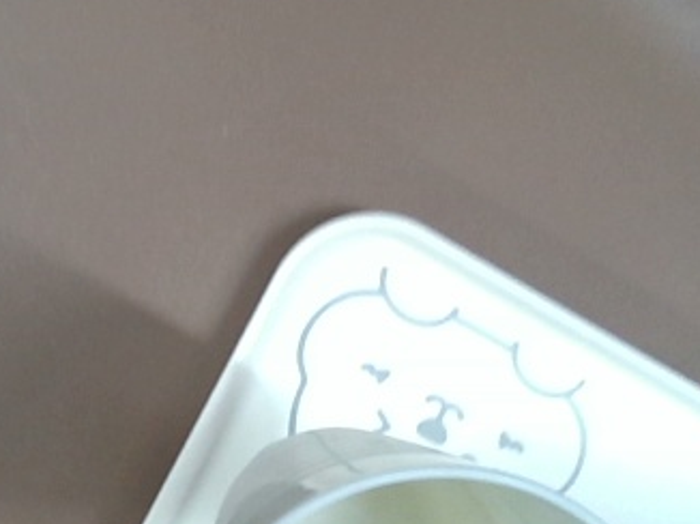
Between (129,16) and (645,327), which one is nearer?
(129,16)

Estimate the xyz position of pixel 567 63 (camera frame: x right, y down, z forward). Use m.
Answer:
(0.068, -0.063, 0.279)

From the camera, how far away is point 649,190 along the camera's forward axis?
0.29m

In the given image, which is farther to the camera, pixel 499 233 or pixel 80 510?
pixel 499 233

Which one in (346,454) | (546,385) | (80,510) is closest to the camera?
(346,454)

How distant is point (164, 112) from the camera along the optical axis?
9.66 inches

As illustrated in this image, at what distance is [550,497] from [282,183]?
142 mm

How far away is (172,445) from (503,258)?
11.9 cm

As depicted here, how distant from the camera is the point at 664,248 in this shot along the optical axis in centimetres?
28.7

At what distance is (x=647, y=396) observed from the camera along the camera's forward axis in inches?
10.96

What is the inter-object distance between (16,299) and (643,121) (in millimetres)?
206

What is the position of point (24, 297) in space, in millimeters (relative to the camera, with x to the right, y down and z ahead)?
(-95, 10, 233)

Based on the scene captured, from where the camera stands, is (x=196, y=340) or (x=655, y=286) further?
(x=655, y=286)

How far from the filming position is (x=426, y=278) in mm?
259

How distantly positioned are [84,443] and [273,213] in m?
0.09

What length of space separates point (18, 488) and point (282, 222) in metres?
0.11

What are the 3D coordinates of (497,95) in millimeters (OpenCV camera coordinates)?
(45, -52, 273)

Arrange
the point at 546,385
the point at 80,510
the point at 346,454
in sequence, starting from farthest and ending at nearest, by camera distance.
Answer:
the point at 546,385 → the point at 80,510 → the point at 346,454

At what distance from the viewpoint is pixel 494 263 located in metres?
0.27

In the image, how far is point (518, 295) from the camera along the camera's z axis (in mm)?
267

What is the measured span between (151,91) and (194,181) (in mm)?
29

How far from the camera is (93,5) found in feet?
0.79

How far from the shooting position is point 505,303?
26.6cm
